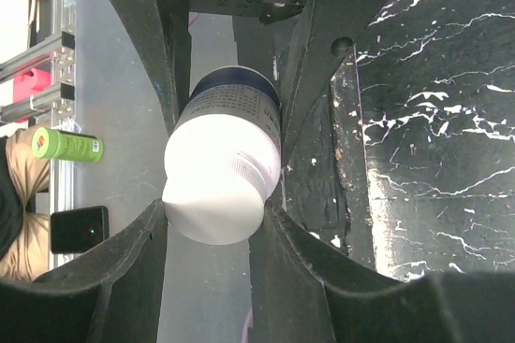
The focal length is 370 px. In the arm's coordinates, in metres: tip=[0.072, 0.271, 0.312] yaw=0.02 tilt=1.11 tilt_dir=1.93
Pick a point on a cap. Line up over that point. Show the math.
Cap: pixel (217, 184)
Spot straight below the gripper: (215, 207)
Gap right in the image ≈ 0.012 m
Gap up in the image ≈ 0.008 m
Image right, in the arm's axes = (cos(yaw), sin(yaw)) = (cos(0.02), sin(0.02)) = (1.000, 0.020)
Image up, in the arm's axes = (-sin(yaw), cos(yaw)) = (-0.020, 1.000)
Move = gap right × image right + gap up × image up = 0.012 × (1.000, 0.020) + 0.008 × (-0.020, 1.000) = (0.012, 0.008) m
New position = tip + move = (0.072, 0.271) + (0.012, 0.008) = (0.084, 0.279) m
Length of the move = √(0.012² + 0.008²) = 0.014 m
Lined up before the move (within 0.02 m)? 0.014 < 0.02, so yes
